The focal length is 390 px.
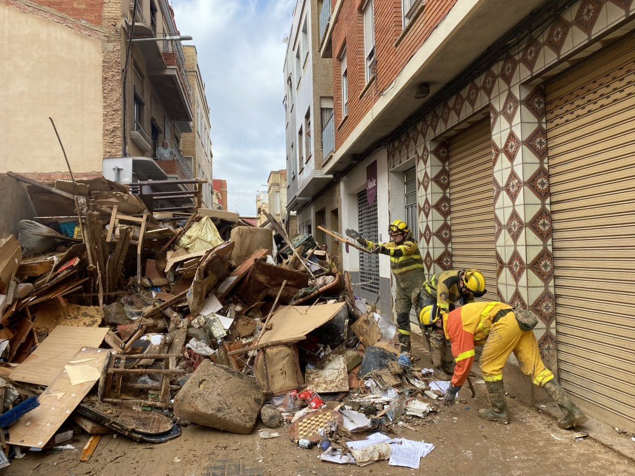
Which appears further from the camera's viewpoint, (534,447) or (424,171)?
(424,171)

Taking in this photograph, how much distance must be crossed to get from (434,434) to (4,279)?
200 inches

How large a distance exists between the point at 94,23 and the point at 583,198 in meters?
12.3

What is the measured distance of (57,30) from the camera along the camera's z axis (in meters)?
10.6

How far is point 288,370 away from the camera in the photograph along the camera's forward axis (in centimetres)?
431

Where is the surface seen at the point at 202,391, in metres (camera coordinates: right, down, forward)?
(-1.02, 1.37, 3.49)

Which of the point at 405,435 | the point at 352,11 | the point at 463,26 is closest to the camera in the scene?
the point at 405,435

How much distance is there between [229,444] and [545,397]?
310 centimetres

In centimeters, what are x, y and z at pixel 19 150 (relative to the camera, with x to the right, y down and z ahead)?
(-792, -233, 1047)

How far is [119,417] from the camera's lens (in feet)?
11.4

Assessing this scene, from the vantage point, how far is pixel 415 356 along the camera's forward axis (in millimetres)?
5566

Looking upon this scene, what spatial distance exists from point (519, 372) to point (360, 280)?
717 cm

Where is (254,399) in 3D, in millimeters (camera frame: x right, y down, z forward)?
(-588, 1518, 3694)

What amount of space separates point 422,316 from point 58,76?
37.5 feet

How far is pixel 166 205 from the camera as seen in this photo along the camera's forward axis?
1666 centimetres

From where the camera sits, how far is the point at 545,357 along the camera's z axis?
390 centimetres

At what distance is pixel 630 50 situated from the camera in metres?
3.12

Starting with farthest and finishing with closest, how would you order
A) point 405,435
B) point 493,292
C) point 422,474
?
1. point 493,292
2. point 405,435
3. point 422,474

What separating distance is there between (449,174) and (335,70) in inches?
235

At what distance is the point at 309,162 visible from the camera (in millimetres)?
14125

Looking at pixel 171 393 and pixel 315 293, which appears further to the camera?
pixel 315 293

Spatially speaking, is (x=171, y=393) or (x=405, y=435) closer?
(x=405, y=435)

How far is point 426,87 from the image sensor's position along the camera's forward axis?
564 cm
